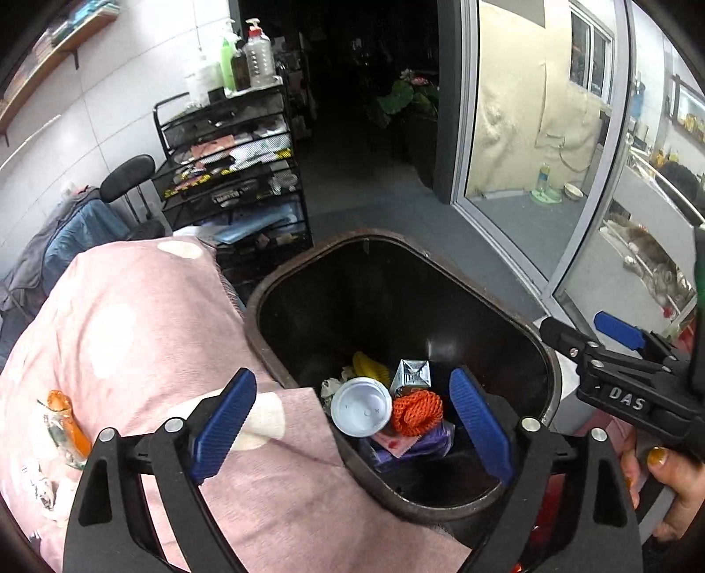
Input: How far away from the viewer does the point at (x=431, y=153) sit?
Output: 158.0 cm
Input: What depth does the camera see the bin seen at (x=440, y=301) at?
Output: 30.4 cm
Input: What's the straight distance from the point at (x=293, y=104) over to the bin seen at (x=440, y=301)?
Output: 302.3 cm
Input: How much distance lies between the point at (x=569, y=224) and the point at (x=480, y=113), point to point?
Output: 93.1 cm
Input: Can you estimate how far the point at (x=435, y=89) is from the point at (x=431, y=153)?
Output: 62.4 cm
